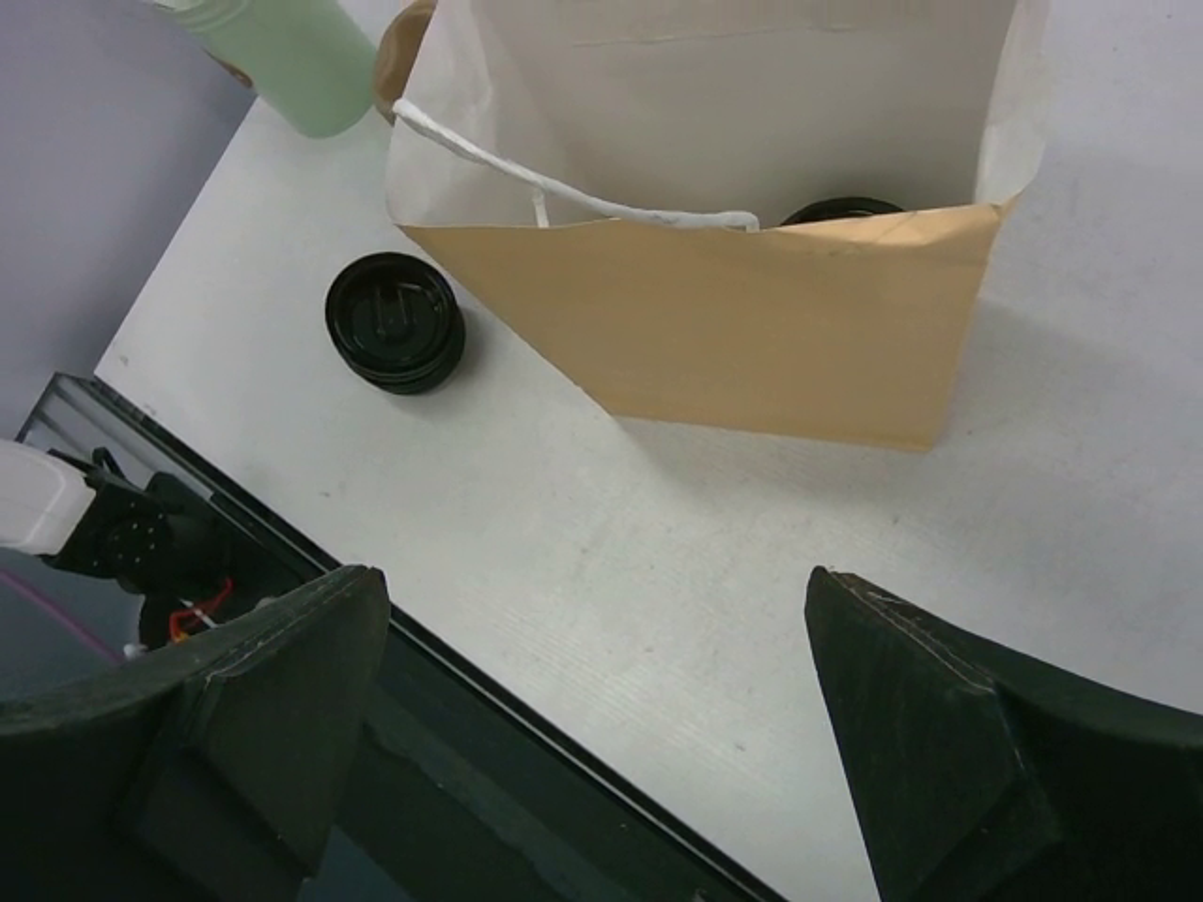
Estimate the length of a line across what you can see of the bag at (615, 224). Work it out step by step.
Real span ≈ 20.0 cm
Endpoints: (399, 224), (1000, 224)
Span in pixels = 1000 - 399 = 601 px
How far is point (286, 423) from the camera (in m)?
0.617
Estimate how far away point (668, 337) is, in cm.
33.0
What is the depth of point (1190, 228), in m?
0.424
